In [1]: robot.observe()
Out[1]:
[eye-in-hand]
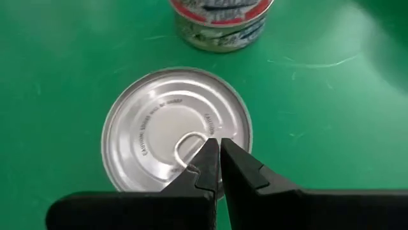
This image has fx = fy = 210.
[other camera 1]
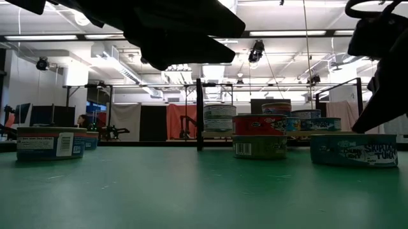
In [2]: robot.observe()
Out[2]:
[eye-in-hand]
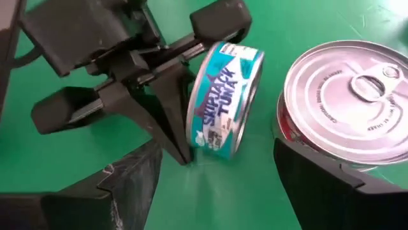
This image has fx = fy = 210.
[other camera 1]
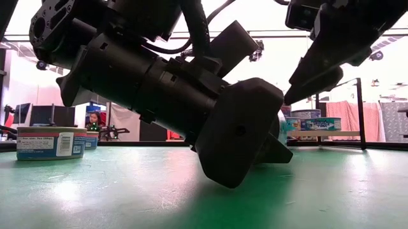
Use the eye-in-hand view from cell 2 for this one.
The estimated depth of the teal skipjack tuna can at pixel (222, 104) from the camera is 124 mm.
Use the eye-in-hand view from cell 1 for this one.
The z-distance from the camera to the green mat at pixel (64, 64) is 177 mm.
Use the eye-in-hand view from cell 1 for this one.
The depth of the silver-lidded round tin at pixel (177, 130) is 121 mm.
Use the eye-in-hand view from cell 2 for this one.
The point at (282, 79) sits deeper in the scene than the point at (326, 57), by 68 mm.
